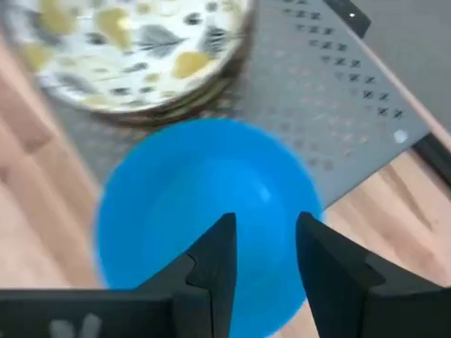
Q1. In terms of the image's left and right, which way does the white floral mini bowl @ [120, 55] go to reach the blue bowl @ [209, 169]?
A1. Right

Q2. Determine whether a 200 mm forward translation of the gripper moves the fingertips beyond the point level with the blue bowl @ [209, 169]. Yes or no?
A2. Yes

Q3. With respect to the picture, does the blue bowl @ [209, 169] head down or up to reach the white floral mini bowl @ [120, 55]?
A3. Up

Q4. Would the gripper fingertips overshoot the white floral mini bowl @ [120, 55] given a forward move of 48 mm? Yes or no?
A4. No

